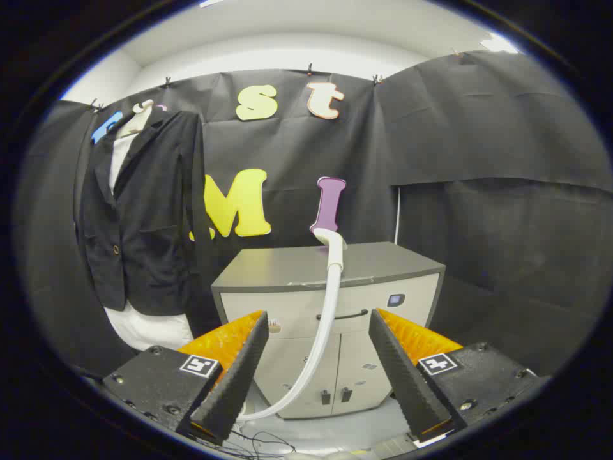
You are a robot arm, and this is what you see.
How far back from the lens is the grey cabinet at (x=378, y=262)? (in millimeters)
447
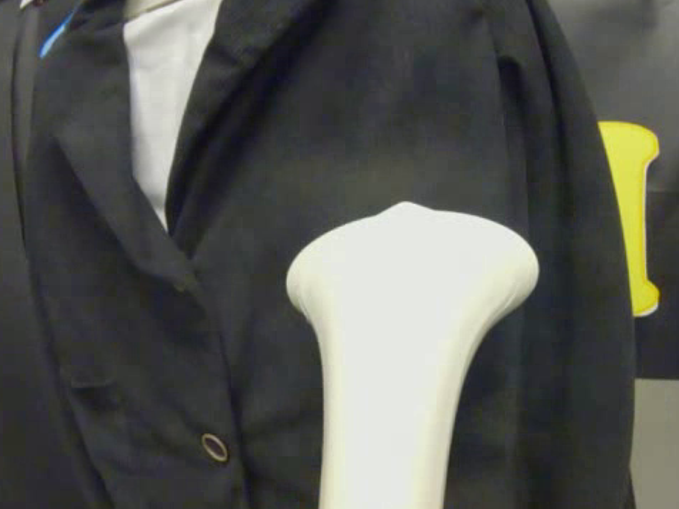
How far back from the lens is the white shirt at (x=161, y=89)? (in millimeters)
271
